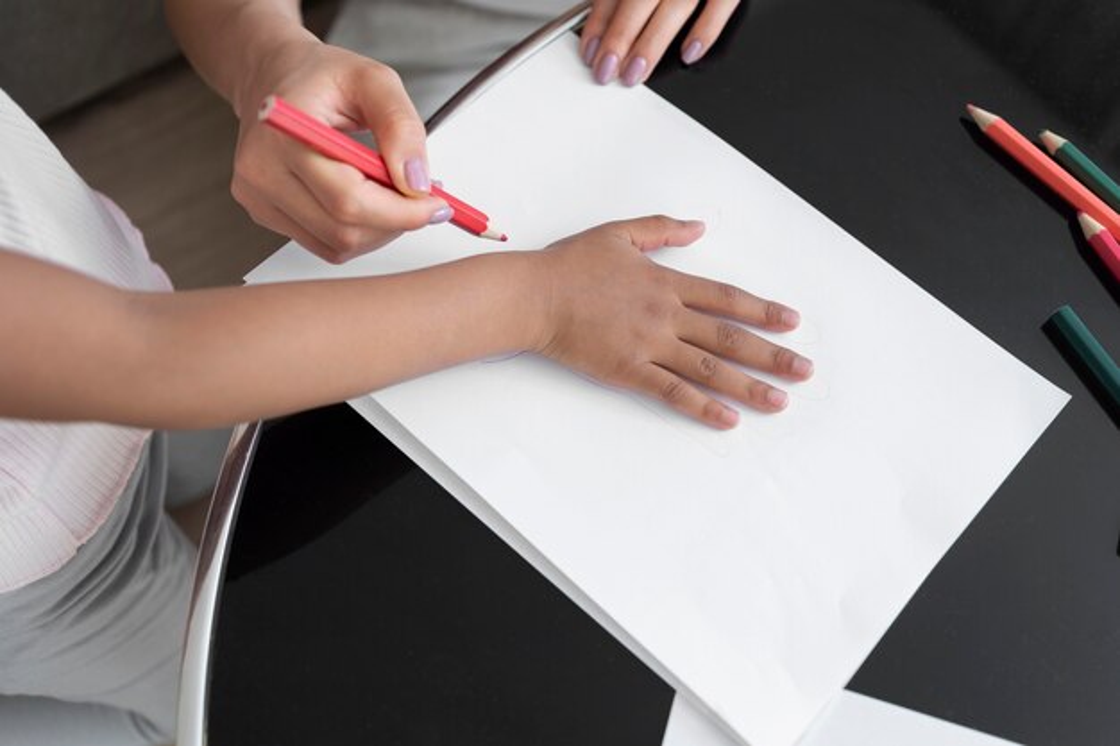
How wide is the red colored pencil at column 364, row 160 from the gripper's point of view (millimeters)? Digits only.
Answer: 9
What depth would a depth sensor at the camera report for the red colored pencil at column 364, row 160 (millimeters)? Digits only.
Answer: 729
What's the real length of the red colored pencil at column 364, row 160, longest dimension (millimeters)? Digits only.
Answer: 118
